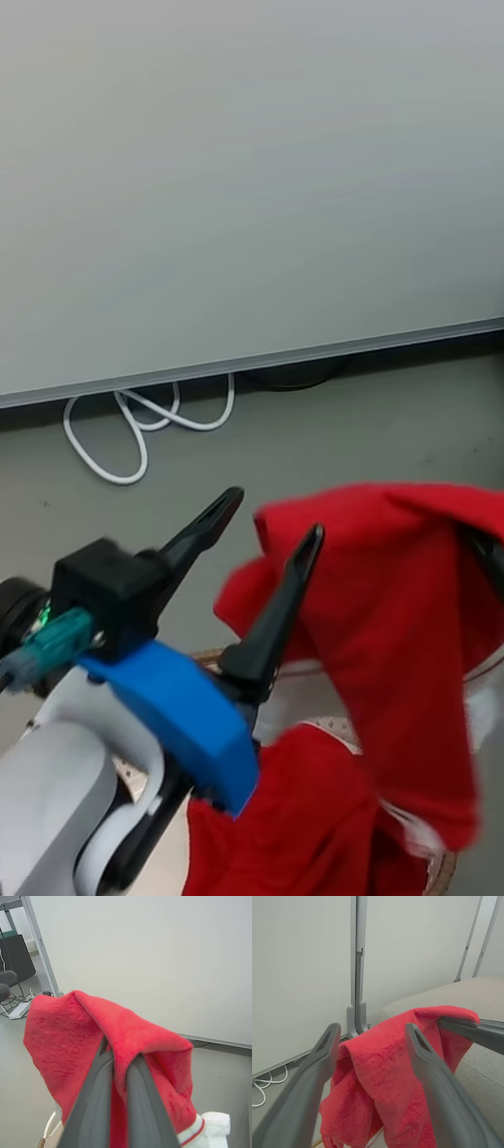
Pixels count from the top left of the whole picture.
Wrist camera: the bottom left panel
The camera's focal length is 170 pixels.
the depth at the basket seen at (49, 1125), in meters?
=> 0.415 meters
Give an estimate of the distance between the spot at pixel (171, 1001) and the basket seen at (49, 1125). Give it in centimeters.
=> 58.7 centimeters
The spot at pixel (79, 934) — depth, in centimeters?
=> 68.8 centimeters
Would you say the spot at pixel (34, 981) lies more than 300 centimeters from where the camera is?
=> no
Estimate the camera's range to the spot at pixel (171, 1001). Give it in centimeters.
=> 70.5 centimeters
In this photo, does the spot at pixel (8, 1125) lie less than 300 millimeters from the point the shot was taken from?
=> no
